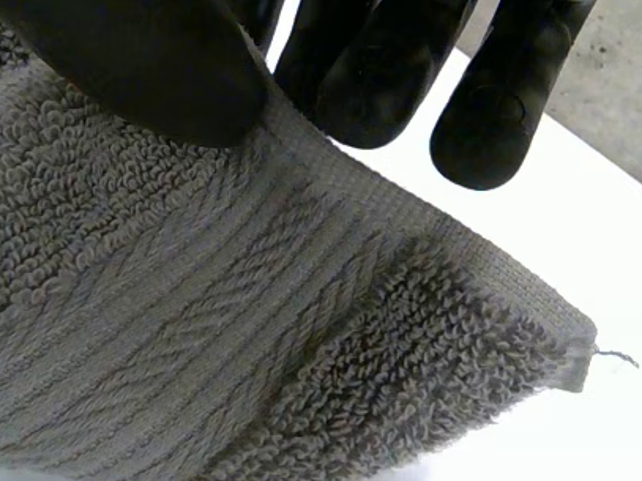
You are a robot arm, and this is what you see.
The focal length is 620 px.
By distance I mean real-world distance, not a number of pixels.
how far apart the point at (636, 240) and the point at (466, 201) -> 0.170 m
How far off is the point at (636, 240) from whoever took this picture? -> 0.531 m
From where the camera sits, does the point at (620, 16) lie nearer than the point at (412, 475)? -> no
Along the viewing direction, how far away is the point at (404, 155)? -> 0.464 m
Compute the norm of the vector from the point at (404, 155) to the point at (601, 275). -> 0.174 m
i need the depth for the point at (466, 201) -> 0.467 m
